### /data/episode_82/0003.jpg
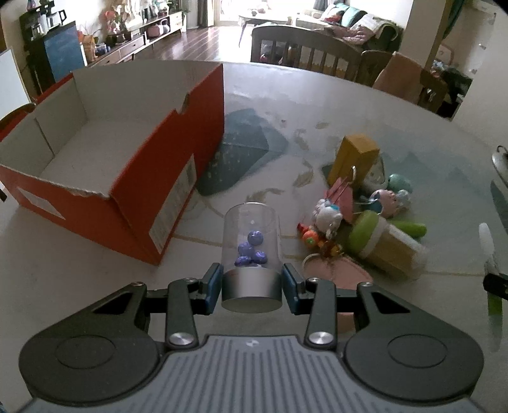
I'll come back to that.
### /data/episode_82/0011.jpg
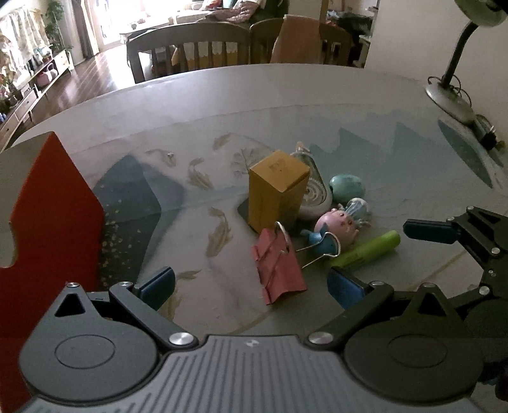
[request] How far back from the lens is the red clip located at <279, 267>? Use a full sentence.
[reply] The photo places the red clip located at <279, 267> at a depth of 158 millimeters.
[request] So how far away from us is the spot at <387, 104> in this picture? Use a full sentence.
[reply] The spot at <387, 104> is at a depth of 363 millimeters.
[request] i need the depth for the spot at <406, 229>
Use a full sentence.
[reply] The camera's distance to the spot at <406, 229> comes out to 177 millimeters.
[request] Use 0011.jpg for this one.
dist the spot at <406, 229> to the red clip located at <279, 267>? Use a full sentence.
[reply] A straight line from the spot at <406, 229> to the red clip located at <279, 267> would be 120 millimeters long.
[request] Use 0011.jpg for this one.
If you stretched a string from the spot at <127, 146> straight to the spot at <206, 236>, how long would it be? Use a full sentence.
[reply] The distance of the spot at <127, 146> from the spot at <206, 236> is about 176 millimeters.
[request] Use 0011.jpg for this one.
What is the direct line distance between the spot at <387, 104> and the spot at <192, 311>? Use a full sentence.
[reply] Measured point to point, the spot at <387, 104> and the spot at <192, 311> are 457 millimeters apart.
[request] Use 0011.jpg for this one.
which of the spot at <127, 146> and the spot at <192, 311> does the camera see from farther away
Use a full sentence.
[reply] Between the spot at <127, 146> and the spot at <192, 311>, the one lying at greater depth is the spot at <127, 146>.
